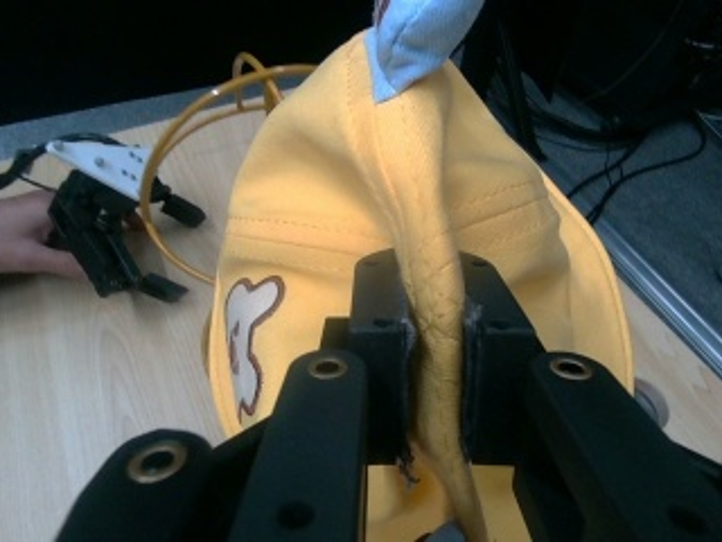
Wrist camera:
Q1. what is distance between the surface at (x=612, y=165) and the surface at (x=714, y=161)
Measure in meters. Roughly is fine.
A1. 0.4 m

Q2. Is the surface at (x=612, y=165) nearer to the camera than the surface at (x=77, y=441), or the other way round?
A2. the surface at (x=77, y=441)

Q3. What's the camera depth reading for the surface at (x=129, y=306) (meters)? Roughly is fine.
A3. 0.5 m

